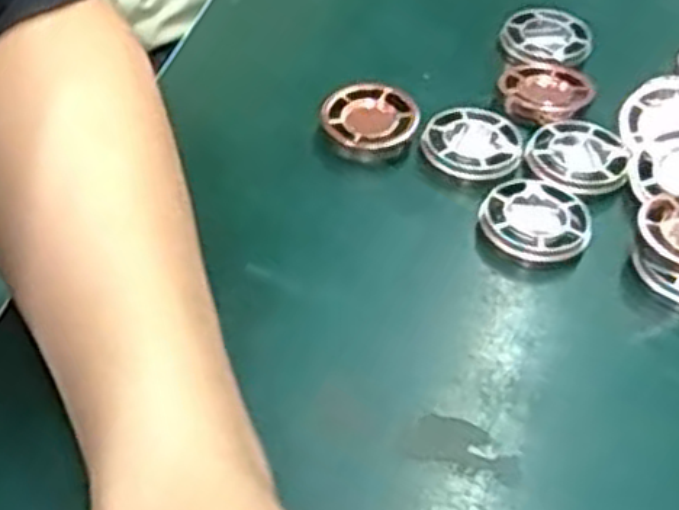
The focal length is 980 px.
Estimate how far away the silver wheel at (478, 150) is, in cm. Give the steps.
Opposite edges: (419, 144), (523, 144)
Real size ≈ 4.2 cm
Size in the image = 523 - 419 = 104 px
Depth = focal length * real size / size in the image = 980 * 4.2 / 104 = 39.6 cm
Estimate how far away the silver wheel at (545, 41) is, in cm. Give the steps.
Opposite edges: (498, 34), (593, 43)
Real size ≈ 4.4 cm
Size in the image = sqrt((593 - 498)^2 + (43 - 34)^2) = 95 px
Depth = focal length * real size / size in the image = 980 * 4.4 / 95 = 45.4 cm
